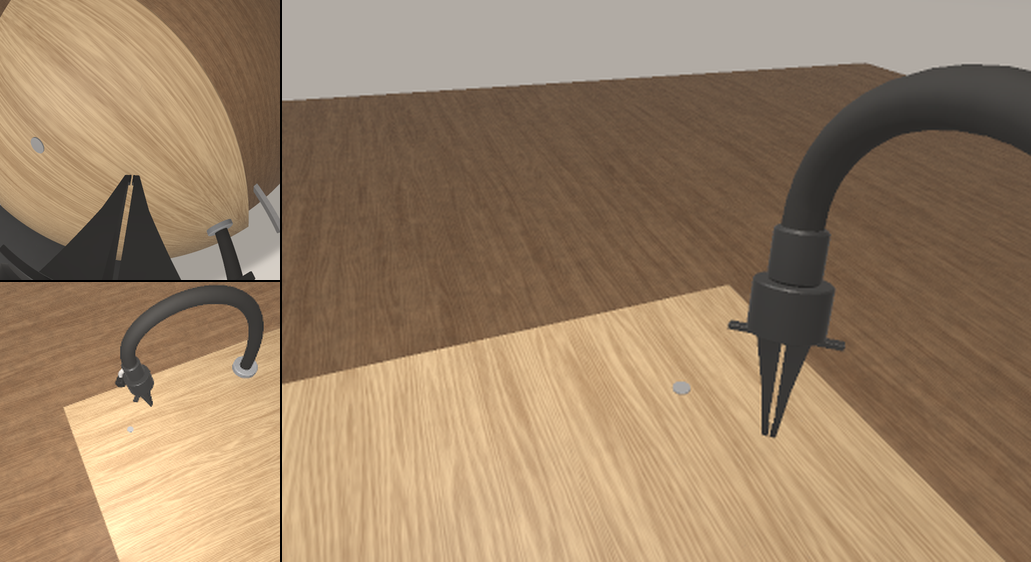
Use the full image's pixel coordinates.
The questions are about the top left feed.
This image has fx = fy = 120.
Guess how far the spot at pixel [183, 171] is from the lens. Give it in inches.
5 inches
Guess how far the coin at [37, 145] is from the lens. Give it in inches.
4 inches
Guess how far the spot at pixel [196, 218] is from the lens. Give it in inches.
8 inches
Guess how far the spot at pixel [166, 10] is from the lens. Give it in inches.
19 inches
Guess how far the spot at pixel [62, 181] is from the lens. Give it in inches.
6 inches
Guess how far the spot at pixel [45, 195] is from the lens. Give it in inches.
6 inches
